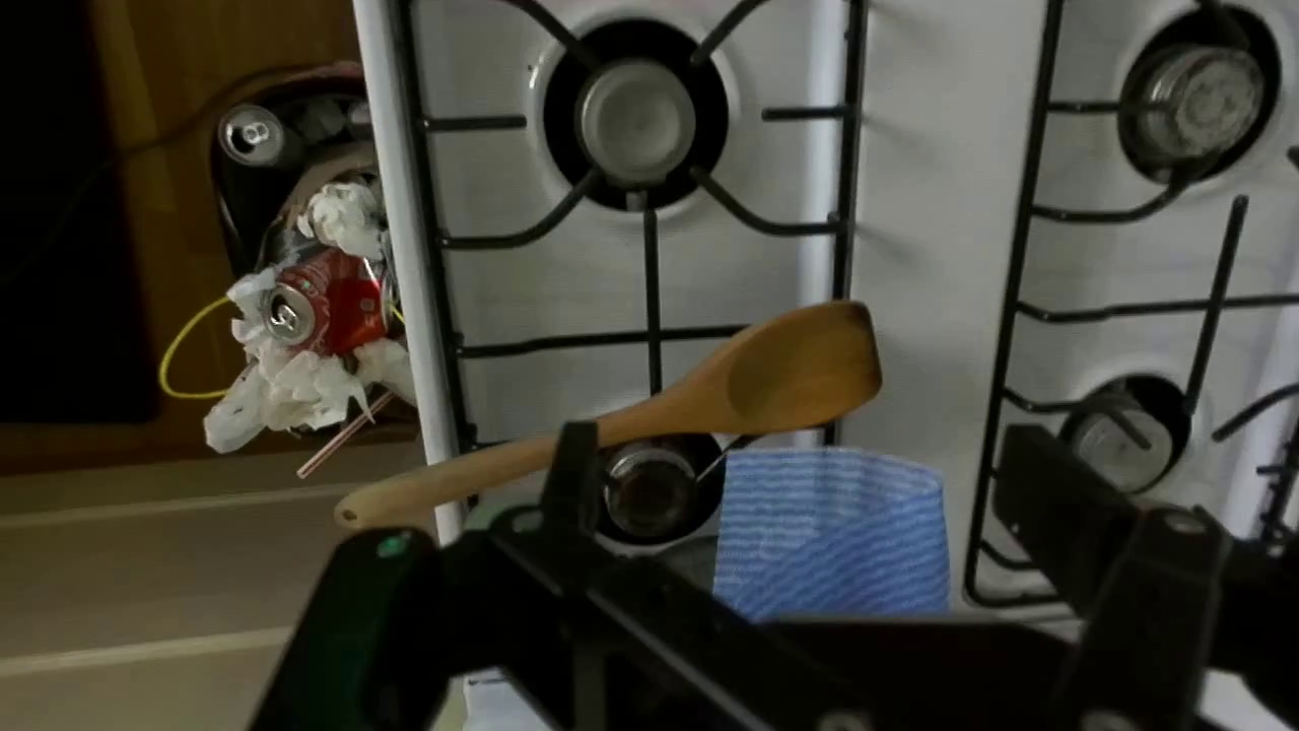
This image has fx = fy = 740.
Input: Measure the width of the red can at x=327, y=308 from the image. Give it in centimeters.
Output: Something like 10.3 centimeters.
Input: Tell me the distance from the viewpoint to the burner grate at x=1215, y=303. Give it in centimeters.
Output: Roughly 48.5 centimeters.
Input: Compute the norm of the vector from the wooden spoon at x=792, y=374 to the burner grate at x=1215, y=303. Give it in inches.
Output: They're about 11.8 inches apart.
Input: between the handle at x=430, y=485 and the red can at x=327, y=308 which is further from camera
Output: The red can sits farther back.
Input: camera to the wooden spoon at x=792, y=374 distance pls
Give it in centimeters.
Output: 41.5 centimeters or so.
